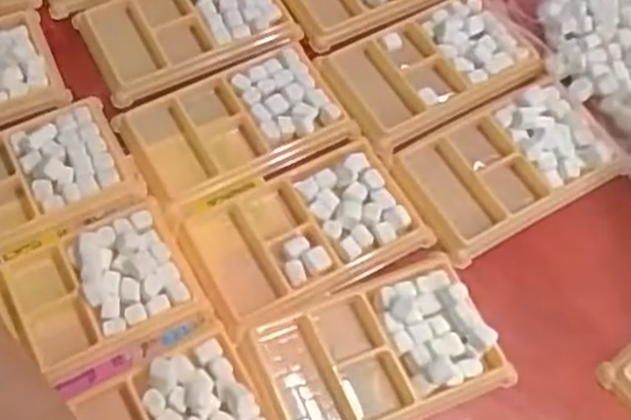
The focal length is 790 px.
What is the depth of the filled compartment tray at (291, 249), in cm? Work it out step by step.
Endpoints: (200, 285), (404, 193)
True size ≈ 13.2 cm
Size in pixels = √((404 − 200)² + (285 − 193)²) = 224 px
Depth = focal length × true size / size in pixels = 790 × 13.2 / 224 = 46.6 cm
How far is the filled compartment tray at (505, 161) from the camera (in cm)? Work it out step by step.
Endpoints: (420, 216), (589, 117)
True size ≈ 12.3 cm
Size in pixels = √((589 − 420)² + (216 − 117)²) = 196 px
Depth = focal length × true size / size in pixels = 790 × 12.3 / 196 = 49.6 cm
